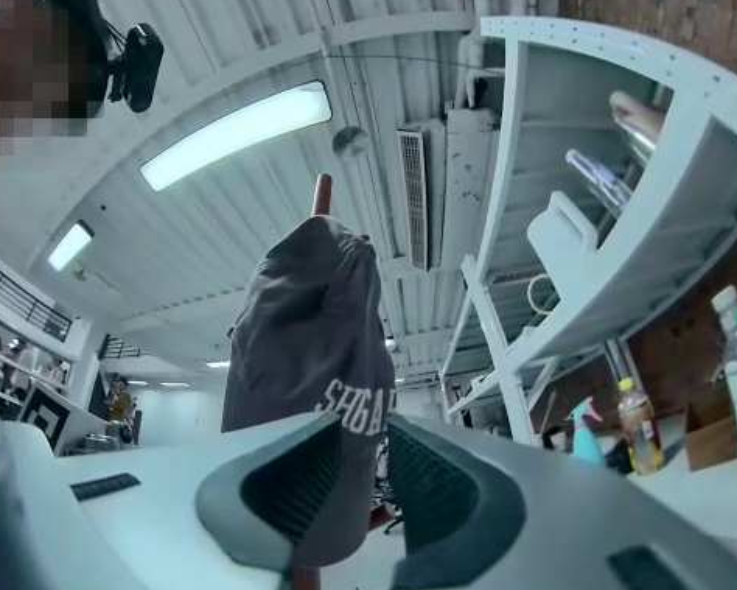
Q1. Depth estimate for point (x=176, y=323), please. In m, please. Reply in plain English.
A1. Looking through the camera, point (x=176, y=323) is about 2.865 m away.

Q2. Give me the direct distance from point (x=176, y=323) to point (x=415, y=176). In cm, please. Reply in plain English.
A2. The distance from point (x=176, y=323) to point (x=415, y=176) is 367.8 cm.

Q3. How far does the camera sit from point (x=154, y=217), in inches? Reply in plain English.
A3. The distance between the lens and point (x=154, y=217) is 64.3 in.

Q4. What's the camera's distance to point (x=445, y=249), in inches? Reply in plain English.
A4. The range from the camera to point (x=445, y=249) is 75.8 in.

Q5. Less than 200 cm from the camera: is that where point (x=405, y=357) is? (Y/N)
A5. N

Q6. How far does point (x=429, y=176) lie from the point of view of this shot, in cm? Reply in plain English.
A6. Point (x=429, y=176) is at a depth of 143.4 cm.

